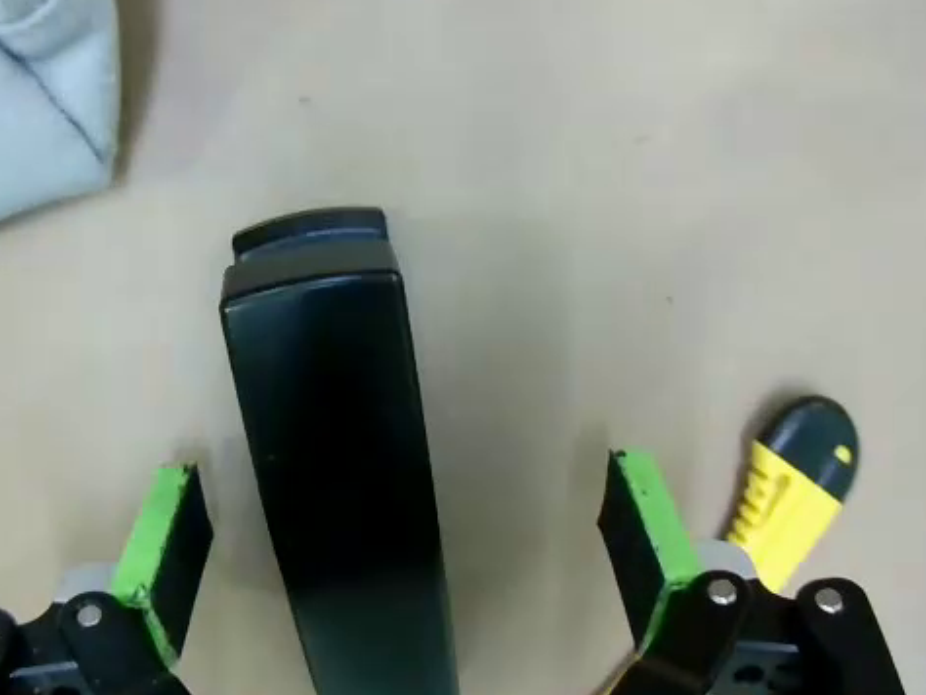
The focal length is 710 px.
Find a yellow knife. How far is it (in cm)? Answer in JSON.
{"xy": [792, 489], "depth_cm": 15.1}
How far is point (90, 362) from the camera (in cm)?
15.2
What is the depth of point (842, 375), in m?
0.163
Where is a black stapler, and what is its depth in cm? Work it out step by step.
Position in the image: (333, 455)
Endpoints: (259, 485), (429, 458)
Size in the image = sqrt((429 - 259)^2 + (485 - 458)^2) = 172 px
Real size ≈ 2.8 cm
Distance from the camera = focal length * real size / size in the image = 710 * 2.8 / 172 = 11.6 cm
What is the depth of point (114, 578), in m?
0.107
